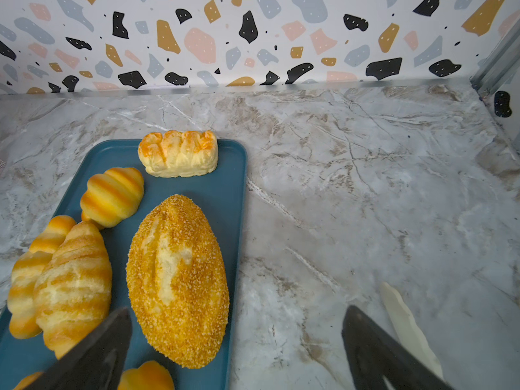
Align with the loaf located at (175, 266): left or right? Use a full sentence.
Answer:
With respect to the fingers, the loaf located at (175, 266) is located on the left.
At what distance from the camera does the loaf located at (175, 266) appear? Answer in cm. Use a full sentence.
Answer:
The loaf located at (175, 266) sits 20.7 centimetres from the camera.
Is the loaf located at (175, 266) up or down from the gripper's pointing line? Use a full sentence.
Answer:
For pointing at the loaf located at (175, 266), the required vertical shift in the gripper frame is down.
